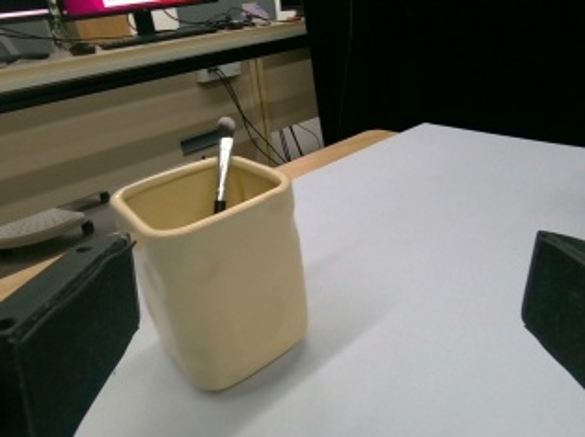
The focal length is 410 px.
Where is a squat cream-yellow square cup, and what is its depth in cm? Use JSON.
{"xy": [217, 261], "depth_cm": 19.0}
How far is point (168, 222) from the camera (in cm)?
25.0
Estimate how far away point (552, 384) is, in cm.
21.0
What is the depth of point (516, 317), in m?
0.26
